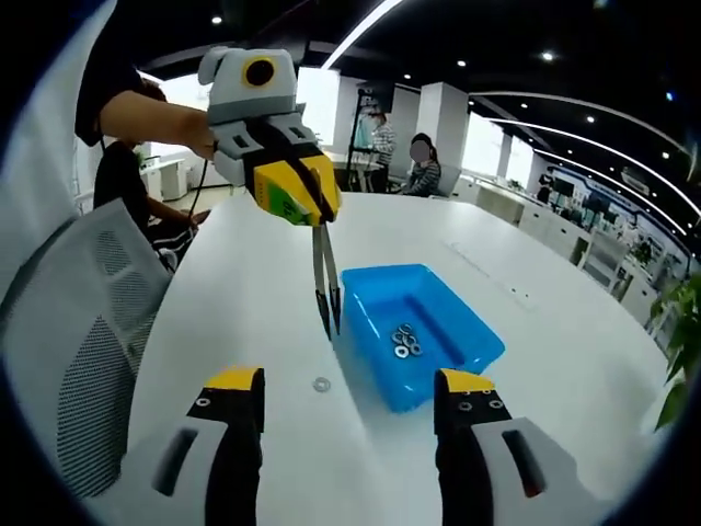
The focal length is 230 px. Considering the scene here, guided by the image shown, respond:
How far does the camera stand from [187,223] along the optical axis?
2.718 feet

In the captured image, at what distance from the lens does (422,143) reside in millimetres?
2032

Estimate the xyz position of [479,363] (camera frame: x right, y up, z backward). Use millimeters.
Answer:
(111, -83, -167)

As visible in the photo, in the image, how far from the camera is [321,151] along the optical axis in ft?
0.469

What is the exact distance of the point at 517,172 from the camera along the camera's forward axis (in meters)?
4.755

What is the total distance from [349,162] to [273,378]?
6.703ft

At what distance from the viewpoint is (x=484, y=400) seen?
68 mm

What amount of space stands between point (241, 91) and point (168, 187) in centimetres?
435.1

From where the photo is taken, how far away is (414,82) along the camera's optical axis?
3521mm

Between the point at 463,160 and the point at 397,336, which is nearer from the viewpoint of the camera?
the point at 397,336

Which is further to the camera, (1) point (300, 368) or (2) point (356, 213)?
(2) point (356, 213)

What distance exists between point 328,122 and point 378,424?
4.714 metres

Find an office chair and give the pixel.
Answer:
(83, 330)

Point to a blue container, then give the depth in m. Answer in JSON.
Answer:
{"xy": [423, 330], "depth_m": 0.267}

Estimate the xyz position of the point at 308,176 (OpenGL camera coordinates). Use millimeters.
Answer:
(-25, 53, -127)

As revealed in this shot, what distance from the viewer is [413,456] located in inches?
5.32

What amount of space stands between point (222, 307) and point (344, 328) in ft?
0.512

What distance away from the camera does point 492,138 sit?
14.163 ft

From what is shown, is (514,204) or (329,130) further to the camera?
(329,130)
